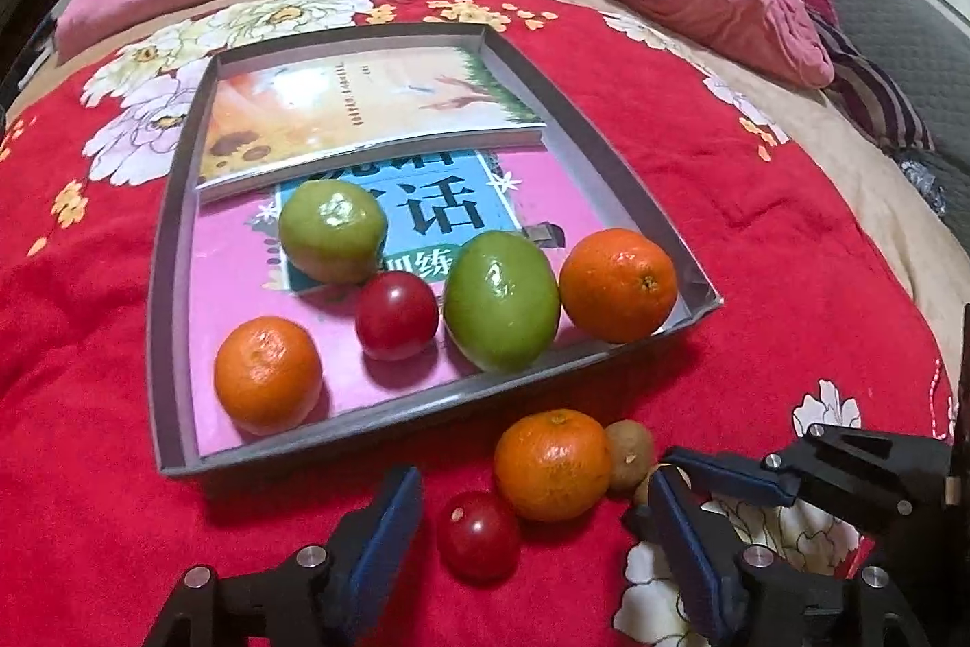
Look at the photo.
Operator: If this image were shown on a transparent display and viewed from its front, is the yellow-covered book to the left or right of the larger orange at pixel (618, 284)?
Robot: Left
Operator: Suppose a radar at the camera lens pinged once. Would the echo off the yellow-covered book arrive after the echo off the red tomato at pixel (478, 535)?
Robot: Yes
Operator: If the yellow-covered book tows the larger orange at pixel (618, 284) behind it, which way is the pair heading in the image, right or left?
Robot: Left
